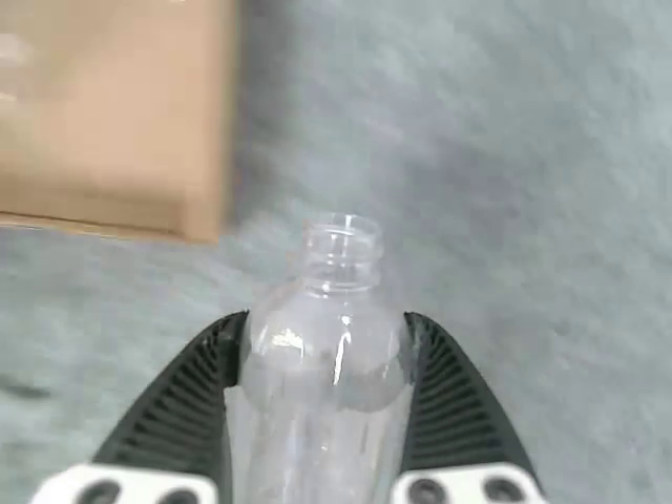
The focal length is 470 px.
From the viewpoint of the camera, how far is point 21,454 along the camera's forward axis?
0.216 m

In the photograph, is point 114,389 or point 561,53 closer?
point 114,389

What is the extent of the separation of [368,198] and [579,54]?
0.140 metres

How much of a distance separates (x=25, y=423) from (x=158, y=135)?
14.5 centimetres

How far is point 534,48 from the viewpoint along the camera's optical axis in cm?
24.9

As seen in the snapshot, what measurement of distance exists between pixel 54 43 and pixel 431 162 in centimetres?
18.0

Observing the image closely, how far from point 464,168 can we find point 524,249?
51 mm

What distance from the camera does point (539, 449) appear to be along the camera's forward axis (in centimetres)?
24.9

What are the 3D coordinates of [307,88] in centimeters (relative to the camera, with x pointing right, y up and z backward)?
(-1.9, 8.0, -23.1)

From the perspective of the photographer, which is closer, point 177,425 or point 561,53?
point 177,425

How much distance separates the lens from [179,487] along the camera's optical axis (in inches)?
2.95

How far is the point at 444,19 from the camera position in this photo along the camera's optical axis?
0.242 meters

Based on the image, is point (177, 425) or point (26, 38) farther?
point (26, 38)

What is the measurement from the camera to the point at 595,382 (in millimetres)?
250

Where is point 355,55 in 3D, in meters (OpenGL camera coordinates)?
(0.005, 0.098, -0.235)

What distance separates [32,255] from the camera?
0.212 meters

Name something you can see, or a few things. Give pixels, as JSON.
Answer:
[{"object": "uncapped clear bottle", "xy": [337, 345]}]

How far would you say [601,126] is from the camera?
0.839 ft
